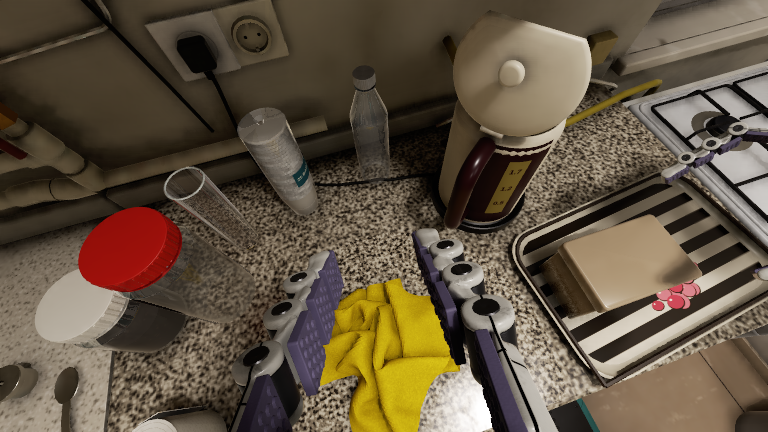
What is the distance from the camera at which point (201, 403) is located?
17.75 inches

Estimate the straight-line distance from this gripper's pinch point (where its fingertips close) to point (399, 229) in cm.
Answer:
42.4

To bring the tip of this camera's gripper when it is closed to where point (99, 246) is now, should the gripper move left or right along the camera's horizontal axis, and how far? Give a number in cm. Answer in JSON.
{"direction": "left", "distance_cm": 30.3}

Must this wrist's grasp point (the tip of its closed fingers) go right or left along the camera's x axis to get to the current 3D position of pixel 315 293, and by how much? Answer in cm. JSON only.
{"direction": "left", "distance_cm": 2.4}

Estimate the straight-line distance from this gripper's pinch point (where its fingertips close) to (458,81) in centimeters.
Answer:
27.8

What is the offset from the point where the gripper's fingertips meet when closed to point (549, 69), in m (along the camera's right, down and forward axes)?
(0.155, -0.163, 0.131)

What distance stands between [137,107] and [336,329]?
461mm

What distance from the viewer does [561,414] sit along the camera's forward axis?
955 mm

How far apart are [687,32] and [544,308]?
2.626ft

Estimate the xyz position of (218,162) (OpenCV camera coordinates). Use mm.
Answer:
(-324, -105, 595)

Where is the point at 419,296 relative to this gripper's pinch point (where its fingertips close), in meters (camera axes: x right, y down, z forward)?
(0.062, 0.104, 0.355)

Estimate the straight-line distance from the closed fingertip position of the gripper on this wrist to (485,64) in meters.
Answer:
0.27

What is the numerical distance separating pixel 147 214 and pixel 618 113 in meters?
0.89

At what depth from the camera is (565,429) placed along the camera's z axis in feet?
3.07

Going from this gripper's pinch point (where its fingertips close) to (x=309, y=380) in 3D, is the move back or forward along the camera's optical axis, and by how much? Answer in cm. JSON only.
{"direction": "back", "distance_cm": 4.8}

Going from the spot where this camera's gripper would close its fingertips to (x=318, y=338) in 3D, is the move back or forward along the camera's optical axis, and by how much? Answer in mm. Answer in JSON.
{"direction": "back", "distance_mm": 34}

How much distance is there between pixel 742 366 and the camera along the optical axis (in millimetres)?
1197

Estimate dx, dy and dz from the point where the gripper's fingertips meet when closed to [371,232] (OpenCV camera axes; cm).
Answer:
(-2.0, 0.2, 42.2)

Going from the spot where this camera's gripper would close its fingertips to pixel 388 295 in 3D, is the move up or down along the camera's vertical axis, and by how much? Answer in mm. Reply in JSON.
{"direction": "down", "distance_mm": 97}

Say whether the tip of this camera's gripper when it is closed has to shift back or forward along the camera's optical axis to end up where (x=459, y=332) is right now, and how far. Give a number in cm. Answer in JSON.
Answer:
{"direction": "back", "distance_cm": 5.2}
